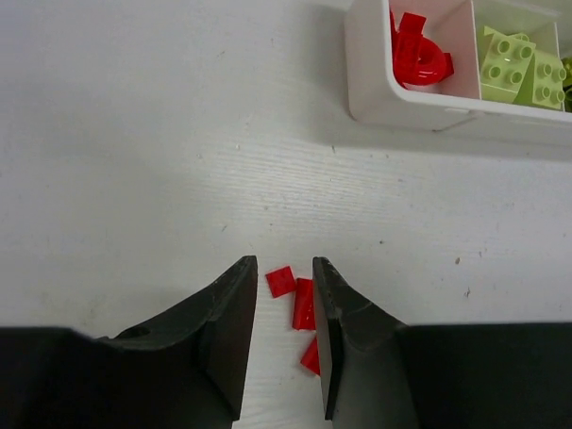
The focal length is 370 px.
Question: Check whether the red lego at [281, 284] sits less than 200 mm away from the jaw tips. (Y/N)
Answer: Y.

